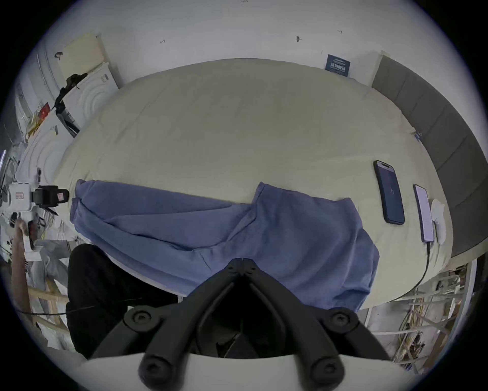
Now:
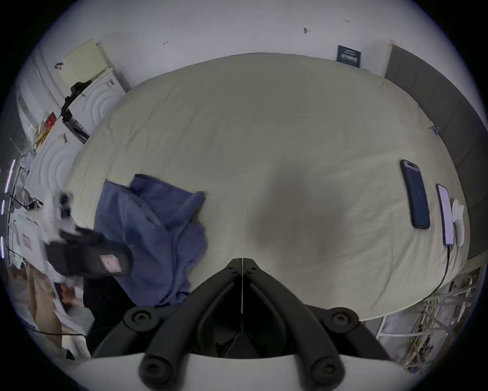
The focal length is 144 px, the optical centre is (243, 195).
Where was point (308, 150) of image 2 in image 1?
[288, 150]
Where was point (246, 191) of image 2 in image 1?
[226, 187]
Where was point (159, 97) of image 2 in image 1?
[151, 96]
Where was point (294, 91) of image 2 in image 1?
[280, 96]
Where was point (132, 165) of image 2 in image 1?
[119, 161]
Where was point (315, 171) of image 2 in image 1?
[293, 170]
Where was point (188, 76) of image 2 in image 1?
[180, 76]
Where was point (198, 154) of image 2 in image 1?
[183, 152]
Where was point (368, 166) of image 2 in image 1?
[346, 166]
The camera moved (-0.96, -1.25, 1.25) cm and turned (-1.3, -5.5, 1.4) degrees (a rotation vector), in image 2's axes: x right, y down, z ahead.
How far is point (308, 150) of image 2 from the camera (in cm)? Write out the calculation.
Match in image 1: (288, 150)
Lens distortion: too large to triangulate
Depth ≈ 22.7 cm
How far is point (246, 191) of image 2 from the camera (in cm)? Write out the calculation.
Match in image 1: (226, 187)
Lens distortion: small
With the camera's turn undone = (226, 187) rotated by (1.3, 5.5, -1.4) degrees = (240, 184)
Parallax in y = 184 - 191 = -7 px, too small to triangulate
Depth ≈ 21.6 cm
